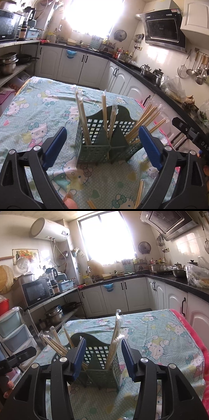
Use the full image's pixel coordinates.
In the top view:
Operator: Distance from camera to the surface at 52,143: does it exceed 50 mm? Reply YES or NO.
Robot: YES
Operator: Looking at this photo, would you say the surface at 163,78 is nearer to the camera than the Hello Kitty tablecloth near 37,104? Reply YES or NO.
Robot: NO
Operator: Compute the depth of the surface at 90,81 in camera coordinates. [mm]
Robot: 1805 mm
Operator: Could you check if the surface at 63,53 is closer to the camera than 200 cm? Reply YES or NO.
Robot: YES
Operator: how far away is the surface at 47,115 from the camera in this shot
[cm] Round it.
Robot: 33 cm
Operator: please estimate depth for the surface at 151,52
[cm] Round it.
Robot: 142 cm
